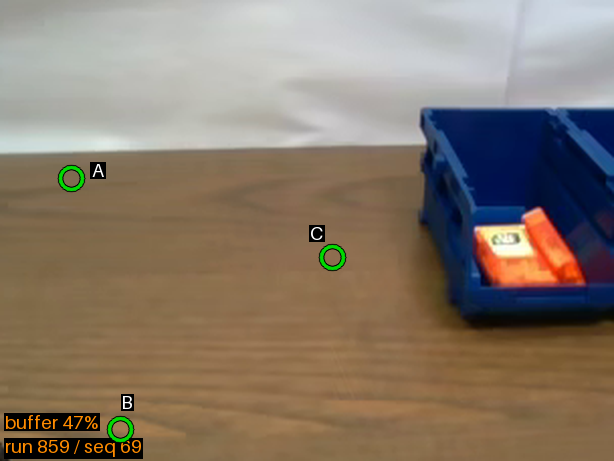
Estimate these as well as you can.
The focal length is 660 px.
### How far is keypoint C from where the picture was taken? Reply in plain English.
18.2 inches or so.

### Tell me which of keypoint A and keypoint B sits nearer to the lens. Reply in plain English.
Keypoint B, I think.

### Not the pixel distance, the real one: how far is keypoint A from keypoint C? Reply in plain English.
Close to 10.1 inches.

